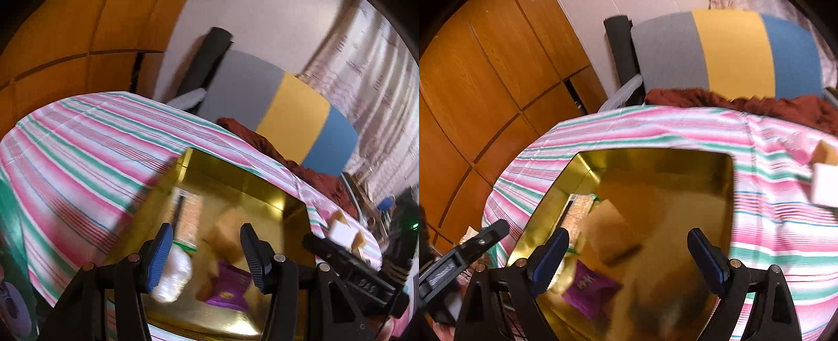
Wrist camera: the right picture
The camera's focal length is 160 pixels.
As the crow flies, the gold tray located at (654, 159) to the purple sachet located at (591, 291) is 0.196m.
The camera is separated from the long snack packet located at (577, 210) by 0.246m.
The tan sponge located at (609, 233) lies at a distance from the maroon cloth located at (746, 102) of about 0.413m.
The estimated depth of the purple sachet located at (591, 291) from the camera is 0.140m.
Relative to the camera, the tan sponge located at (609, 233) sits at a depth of 0.188m.
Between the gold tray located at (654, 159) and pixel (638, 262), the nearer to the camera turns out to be pixel (638, 262).
